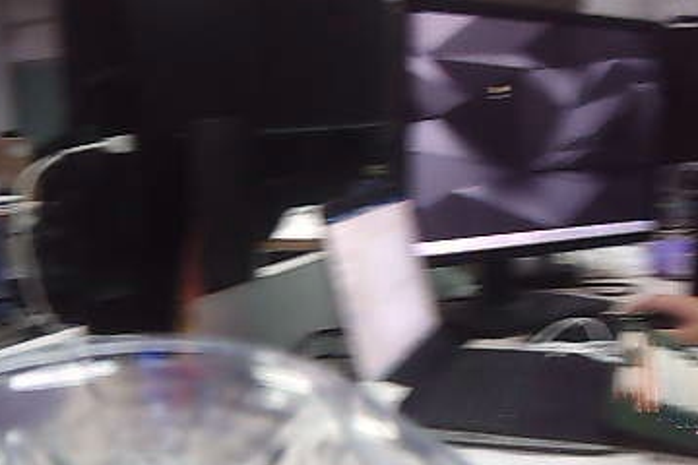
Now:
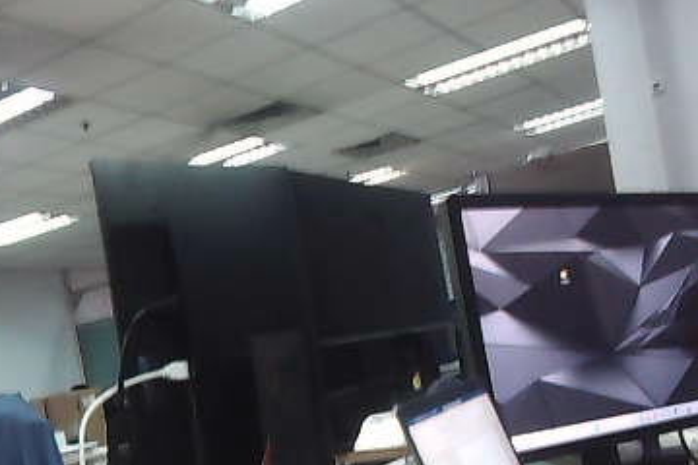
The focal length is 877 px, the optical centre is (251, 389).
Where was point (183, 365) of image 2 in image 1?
[124, 139]
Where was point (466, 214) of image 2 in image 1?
[421, 17]
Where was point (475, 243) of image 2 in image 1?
[425, 48]
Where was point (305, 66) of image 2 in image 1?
out of view
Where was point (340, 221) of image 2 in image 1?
[292, 6]
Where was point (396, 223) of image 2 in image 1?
[348, 13]
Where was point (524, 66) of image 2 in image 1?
out of view
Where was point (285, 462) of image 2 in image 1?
[212, 243]
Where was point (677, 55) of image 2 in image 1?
out of view
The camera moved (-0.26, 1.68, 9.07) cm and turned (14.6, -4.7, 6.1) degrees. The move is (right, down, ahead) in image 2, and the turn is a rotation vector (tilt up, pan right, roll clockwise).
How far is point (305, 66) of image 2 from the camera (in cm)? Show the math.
Match in image 1: out of view, so can't triangulate
Depth by eye: about 451.3 cm
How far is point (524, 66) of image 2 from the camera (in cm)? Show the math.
Match in image 1: out of view, so can't triangulate
Depth by eye: about 497.1 cm
